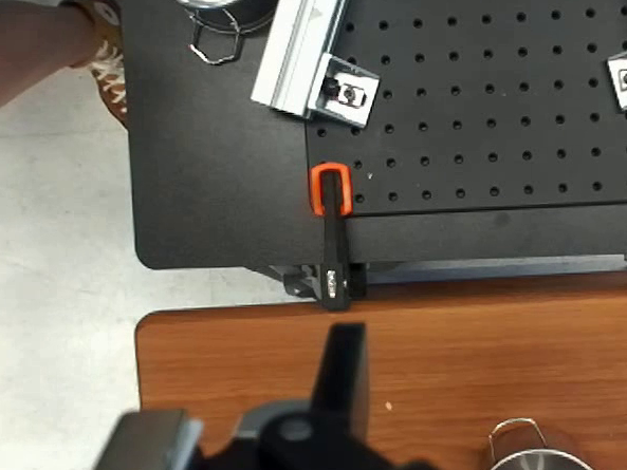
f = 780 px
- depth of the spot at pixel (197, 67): 62 centimetres.
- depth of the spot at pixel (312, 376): 61 centimetres.
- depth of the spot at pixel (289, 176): 61 centimetres.
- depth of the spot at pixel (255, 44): 61 centimetres.
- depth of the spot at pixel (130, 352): 152 centimetres.
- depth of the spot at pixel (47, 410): 156 centimetres.
